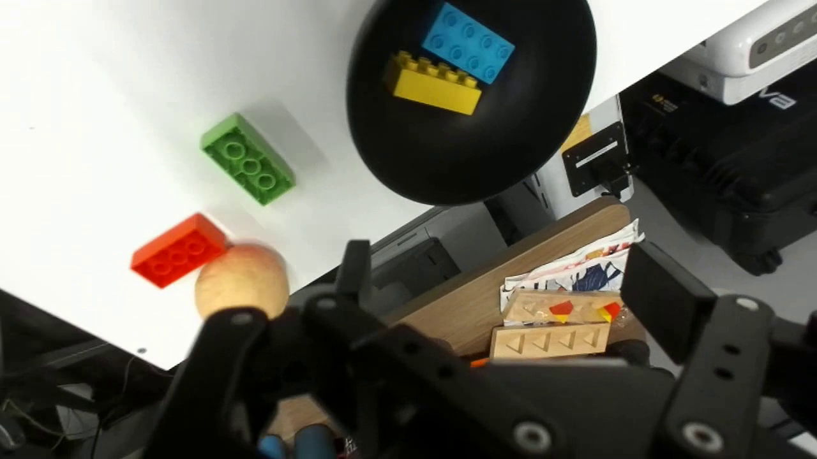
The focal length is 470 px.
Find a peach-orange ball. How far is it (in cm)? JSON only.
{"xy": [243, 278], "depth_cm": 36.0}
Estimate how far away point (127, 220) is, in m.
0.357
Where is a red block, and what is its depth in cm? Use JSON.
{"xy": [179, 250], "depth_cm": 36.4}
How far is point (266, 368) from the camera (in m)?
0.106
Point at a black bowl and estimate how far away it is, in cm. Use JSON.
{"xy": [486, 153], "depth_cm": 37.1}
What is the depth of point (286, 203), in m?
0.389
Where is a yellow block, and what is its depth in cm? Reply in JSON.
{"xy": [437, 90], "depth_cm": 33.0}
